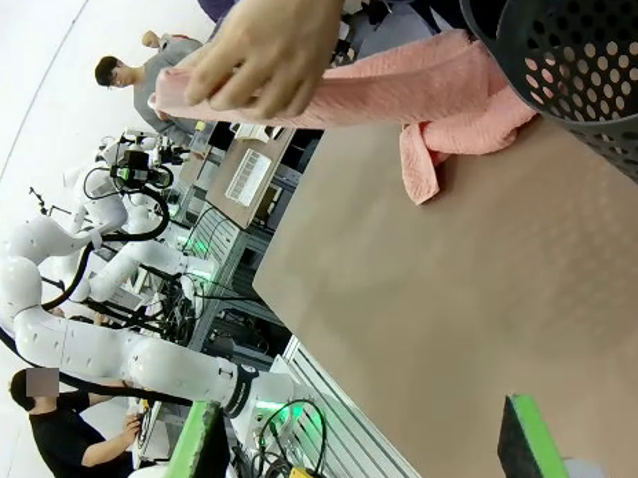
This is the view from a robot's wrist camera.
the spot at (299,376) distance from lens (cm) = 116.5
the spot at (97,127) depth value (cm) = 365.3
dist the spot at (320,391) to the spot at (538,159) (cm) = 70.1
